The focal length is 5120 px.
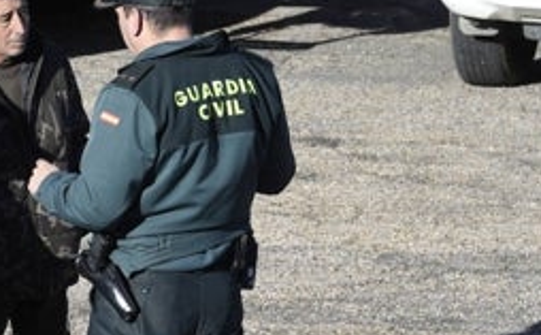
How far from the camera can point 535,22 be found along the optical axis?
23604mm

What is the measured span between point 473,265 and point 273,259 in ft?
2.43

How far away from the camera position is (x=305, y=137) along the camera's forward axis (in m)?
22.5

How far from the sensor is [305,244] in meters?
19.2

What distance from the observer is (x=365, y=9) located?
29159mm

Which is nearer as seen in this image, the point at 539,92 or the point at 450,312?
the point at 450,312

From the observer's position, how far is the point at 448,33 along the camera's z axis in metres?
28.0

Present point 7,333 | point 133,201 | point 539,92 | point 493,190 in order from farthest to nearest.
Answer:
point 539,92 > point 493,190 > point 7,333 > point 133,201

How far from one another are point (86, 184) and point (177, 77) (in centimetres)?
32

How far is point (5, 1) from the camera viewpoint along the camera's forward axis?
41.7 ft

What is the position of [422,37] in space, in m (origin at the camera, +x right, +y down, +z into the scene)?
(0.82, -0.70, 27.50)

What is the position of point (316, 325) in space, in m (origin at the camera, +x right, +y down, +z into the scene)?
(0.15, 0.53, 17.31)

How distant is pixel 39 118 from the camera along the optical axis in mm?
13050

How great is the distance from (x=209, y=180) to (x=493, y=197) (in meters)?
8.85

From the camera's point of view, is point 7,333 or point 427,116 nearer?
point 7,333

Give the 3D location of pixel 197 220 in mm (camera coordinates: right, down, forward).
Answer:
(-169, 122, 11772)

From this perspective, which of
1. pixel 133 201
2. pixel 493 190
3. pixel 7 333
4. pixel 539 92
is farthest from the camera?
pixel 539 92

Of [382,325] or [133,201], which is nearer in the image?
[133,201]

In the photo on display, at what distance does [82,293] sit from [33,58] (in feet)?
16.6

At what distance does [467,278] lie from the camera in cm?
1839

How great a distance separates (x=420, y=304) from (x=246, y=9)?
11.4m

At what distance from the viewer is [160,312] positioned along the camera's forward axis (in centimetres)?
1177

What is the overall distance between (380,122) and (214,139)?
11434 millimetres
